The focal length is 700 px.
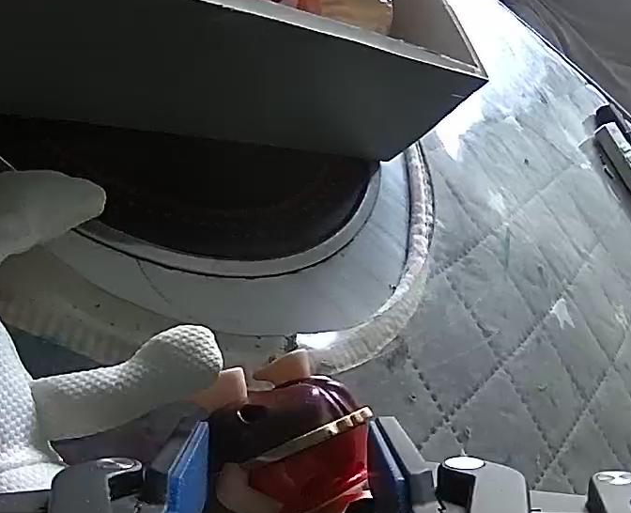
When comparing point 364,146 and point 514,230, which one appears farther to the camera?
point 514,230

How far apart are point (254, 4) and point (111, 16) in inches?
1.77

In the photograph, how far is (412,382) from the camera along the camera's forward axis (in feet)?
0.876

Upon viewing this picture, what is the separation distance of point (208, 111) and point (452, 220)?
15.6 centimetres

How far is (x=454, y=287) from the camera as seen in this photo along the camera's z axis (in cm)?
31.8

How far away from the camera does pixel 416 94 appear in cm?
28.0

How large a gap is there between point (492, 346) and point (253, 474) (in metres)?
0.203

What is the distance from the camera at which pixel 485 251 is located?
1.167 feet

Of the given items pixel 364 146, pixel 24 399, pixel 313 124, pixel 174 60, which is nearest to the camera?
pixel 24 399

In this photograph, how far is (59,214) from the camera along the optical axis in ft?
0.600

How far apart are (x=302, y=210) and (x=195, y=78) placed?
81 millimetres

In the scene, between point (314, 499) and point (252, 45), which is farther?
point (252, 45)

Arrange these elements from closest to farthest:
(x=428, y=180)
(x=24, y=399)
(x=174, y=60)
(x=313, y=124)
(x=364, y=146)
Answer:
(x=24, y=399)
(x=174, y=60)
(x=313, y=124)
(x=364, y=146)
(x=428, y=180)

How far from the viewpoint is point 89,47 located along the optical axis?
0.604 ft

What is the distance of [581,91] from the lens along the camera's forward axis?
66.5 cm

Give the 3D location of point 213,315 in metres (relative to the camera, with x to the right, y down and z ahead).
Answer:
(-0.033, 0.019, 0.221)

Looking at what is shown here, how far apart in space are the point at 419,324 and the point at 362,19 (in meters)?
0.133

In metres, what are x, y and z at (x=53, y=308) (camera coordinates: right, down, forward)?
(-0.074, 0.015, 0.183)

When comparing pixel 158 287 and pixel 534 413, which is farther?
pixel 534 413

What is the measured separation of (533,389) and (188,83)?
217mm

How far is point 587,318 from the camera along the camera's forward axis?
39.7cm

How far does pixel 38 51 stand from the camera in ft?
0.582

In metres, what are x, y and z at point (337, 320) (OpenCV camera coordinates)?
(0.008, 0.024, 0.257)
